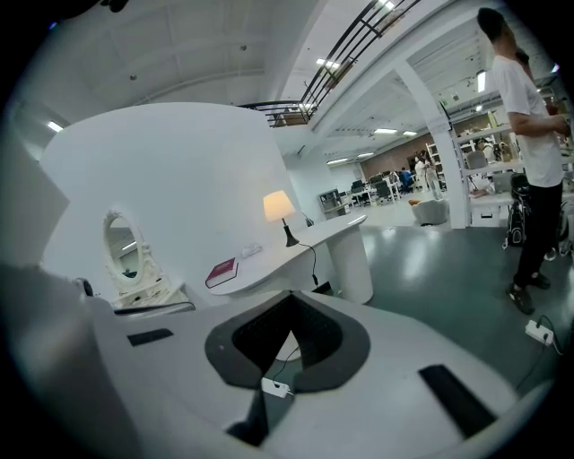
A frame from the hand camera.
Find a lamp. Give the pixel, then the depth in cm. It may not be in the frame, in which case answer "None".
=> (279,207), 81.4cm
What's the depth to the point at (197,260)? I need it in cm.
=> 100.1cm.
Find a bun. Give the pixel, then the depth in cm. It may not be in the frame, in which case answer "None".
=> None
